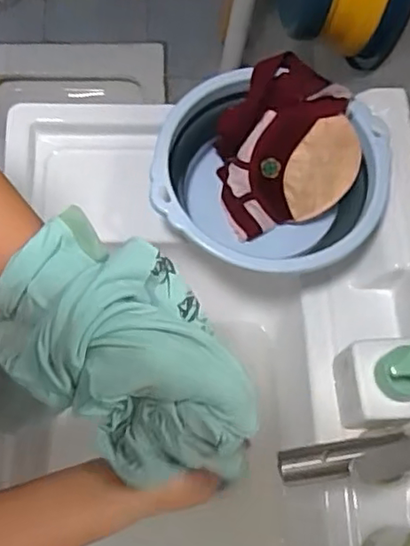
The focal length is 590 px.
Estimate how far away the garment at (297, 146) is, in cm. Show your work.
Opposite edges: (287, 51), (287, 224)
Actual span ≈ 18.4 cm
Apparent span = 224 − 51 = 173 px
Depth = focal length × actual span ÷ apparent span = 590 × 18.4 ÷ 173 = 62.8 cm
